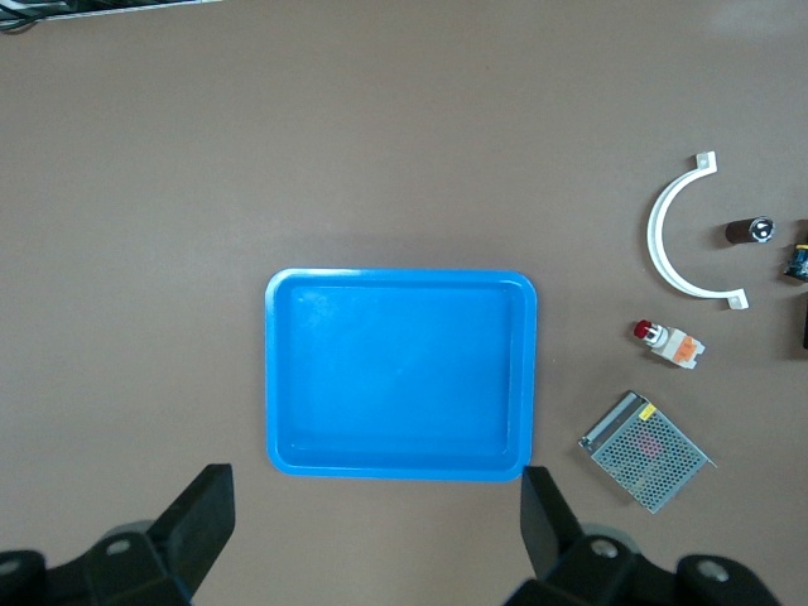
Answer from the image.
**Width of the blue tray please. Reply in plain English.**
The estimated width of the blue tray is 33 cm.

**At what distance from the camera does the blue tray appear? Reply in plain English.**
The blue tray appears at a camera distance of 63 cm.

